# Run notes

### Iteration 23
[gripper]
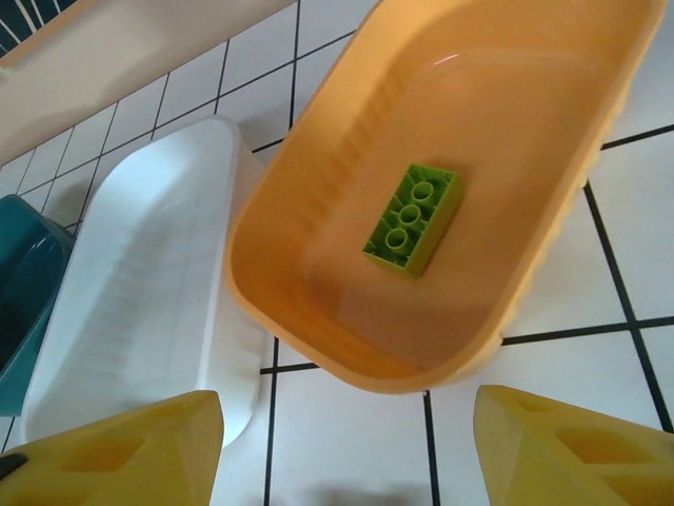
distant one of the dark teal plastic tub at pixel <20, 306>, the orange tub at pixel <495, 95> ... dark teal plastic tub
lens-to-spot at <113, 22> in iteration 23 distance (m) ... 0.485
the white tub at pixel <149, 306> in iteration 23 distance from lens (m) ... 0.354

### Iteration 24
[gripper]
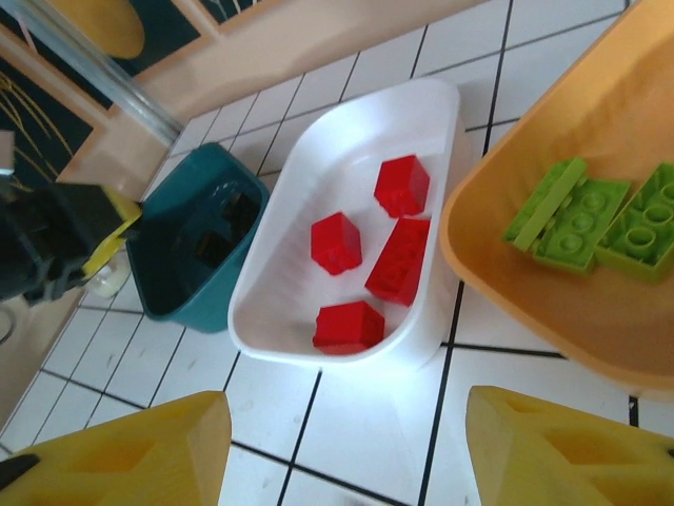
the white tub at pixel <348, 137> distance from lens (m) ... 0.400
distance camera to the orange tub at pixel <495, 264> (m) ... 0.278
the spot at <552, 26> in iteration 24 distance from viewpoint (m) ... 0.380
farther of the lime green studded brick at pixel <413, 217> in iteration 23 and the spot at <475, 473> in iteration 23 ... lime green studded brick at pixel <413, 217> in iteration 23

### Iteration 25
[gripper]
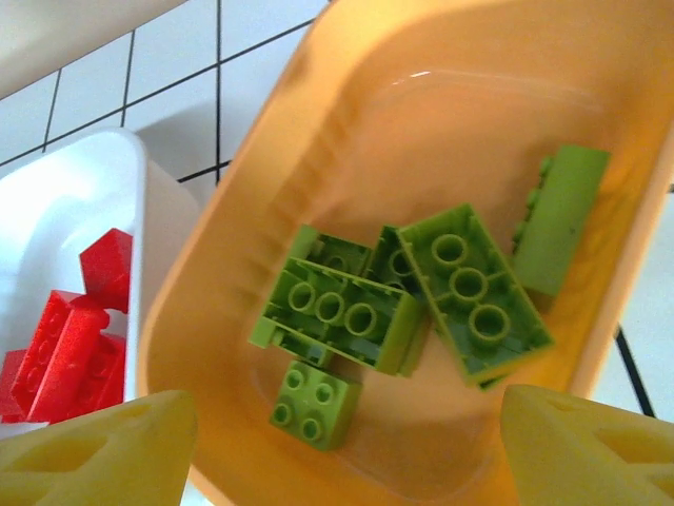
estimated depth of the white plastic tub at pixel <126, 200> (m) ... 0.298
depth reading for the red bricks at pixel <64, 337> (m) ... 0.217
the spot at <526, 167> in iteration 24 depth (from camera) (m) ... 0.268
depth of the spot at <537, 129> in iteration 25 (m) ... 0.209
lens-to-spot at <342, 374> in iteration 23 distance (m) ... 0.175
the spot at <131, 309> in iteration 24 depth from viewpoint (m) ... 0.542
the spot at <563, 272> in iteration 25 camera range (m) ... 0.156
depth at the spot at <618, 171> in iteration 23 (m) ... 0.218
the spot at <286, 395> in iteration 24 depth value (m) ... 0.329
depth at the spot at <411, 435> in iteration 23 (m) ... 0.214
